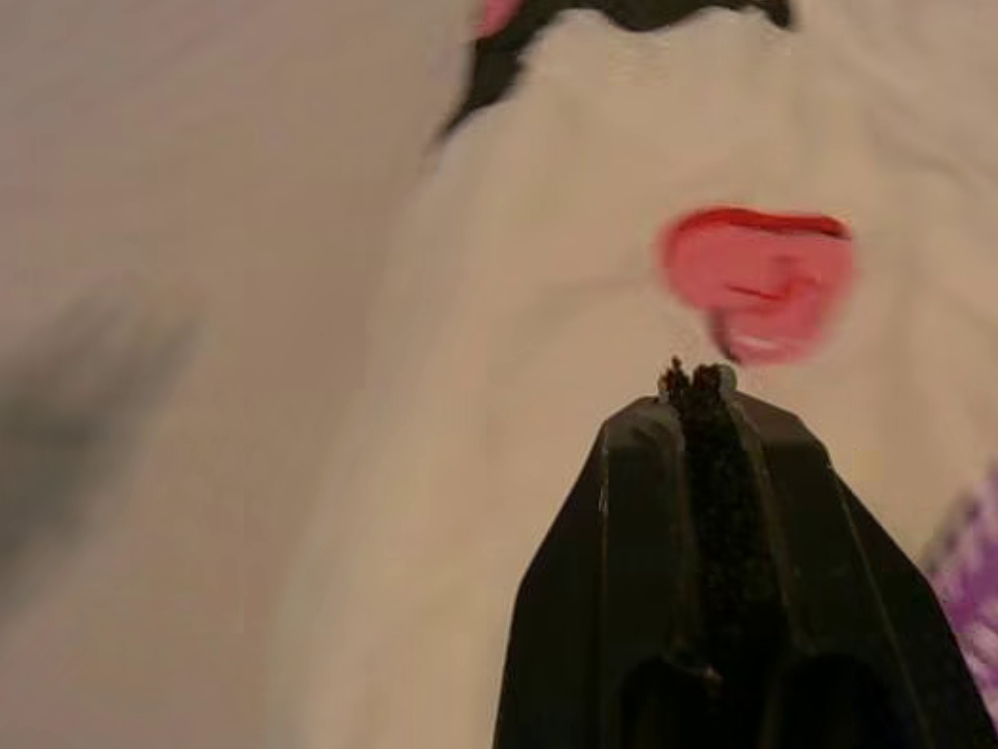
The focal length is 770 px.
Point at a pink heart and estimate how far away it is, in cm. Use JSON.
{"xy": [757, 282], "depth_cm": 27.0}
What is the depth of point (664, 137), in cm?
31.0
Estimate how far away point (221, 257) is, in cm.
37.9
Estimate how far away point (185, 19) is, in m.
0.47
